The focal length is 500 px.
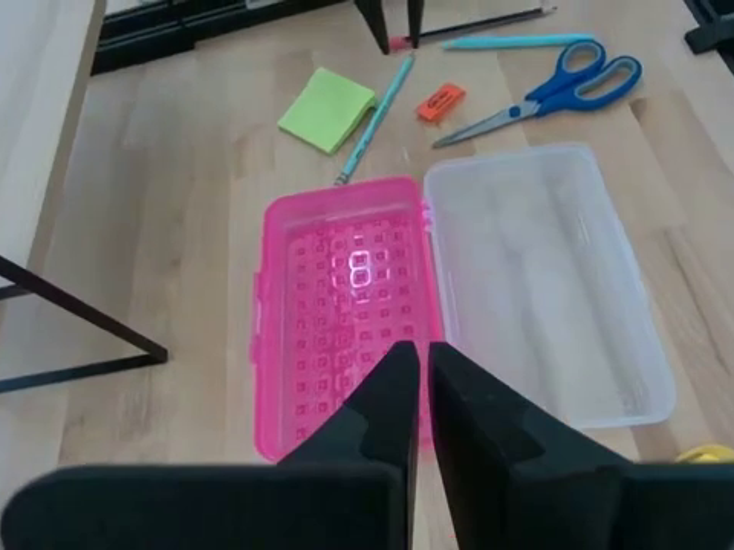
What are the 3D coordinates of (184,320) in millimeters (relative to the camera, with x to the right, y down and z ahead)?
(-156, 39, 426)

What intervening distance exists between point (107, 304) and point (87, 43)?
0.218 m

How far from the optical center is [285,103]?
0.524 meters

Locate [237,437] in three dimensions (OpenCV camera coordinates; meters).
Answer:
(-0.096, 0.121, 0.367)

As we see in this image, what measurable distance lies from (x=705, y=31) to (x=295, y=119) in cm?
39.0

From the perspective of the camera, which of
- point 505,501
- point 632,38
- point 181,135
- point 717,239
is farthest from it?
point 181,135

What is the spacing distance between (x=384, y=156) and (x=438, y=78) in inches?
4.23

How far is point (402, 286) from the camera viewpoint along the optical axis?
39.1cm

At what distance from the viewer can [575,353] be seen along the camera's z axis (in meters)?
0.341

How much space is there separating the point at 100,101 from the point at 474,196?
46.7cm

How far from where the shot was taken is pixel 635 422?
1.021ft

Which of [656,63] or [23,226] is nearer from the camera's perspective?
[23,226]

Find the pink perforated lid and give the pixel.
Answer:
(341, 310)

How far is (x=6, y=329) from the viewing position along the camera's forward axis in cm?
46.3

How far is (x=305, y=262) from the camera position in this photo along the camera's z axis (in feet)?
1.383

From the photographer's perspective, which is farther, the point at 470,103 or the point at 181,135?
the point at 181,135

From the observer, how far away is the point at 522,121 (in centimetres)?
44.7

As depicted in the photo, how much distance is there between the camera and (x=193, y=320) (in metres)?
0.424
